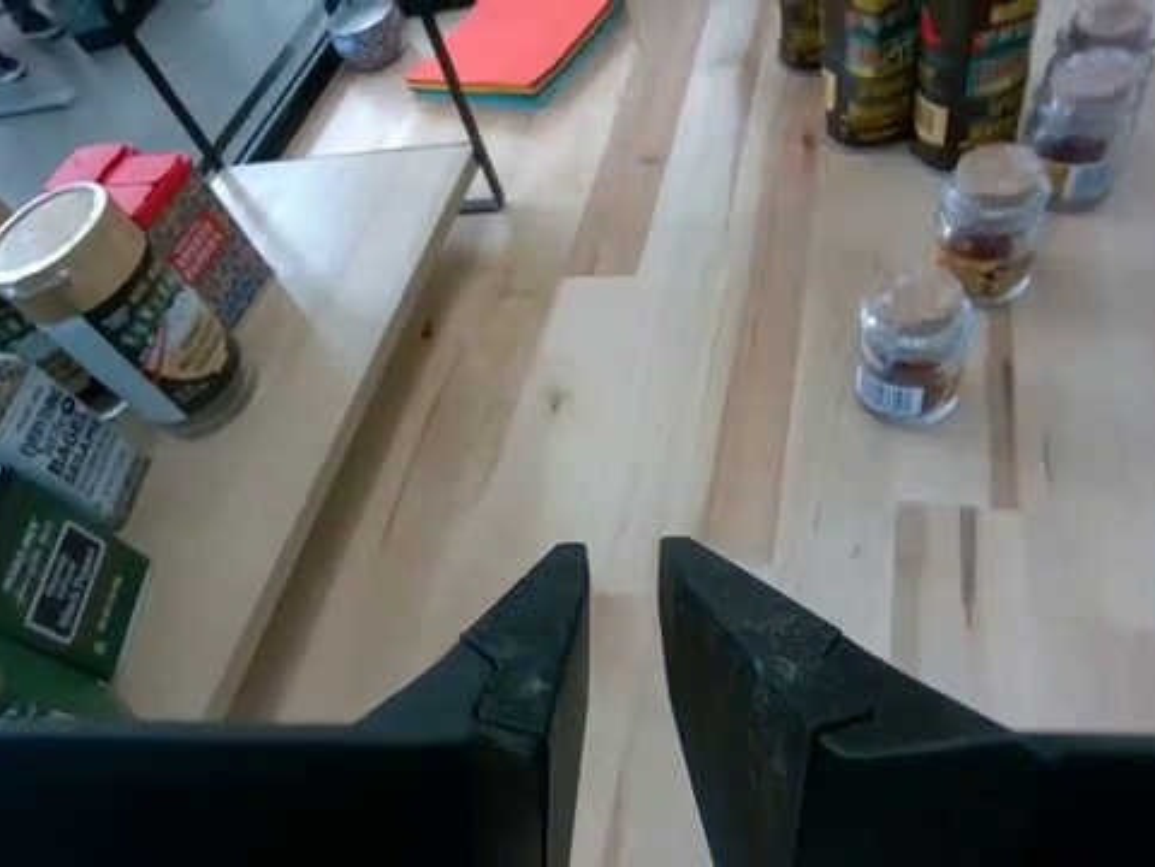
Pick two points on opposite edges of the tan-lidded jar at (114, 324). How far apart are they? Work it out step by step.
Actual span ≈ 5.4 cm
Edge pixels: (78, 361), (170, 269)
Span in pixels = √((170 - 78)² + (361 - 269)²) = 130 px
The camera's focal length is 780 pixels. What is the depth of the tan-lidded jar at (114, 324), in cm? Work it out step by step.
Distance from the camera = focal length · actual span / span in pixels = 780 · 5.4 / 130 = 32.4 cm
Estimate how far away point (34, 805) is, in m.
0.04
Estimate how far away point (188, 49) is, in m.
3.03
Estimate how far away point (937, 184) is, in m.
0.40
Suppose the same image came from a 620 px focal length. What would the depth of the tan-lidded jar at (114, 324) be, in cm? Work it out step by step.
Distance from the camera = focal length · actual span / span in pixels = 620 · 5.4 / 130 = 25.8 cm
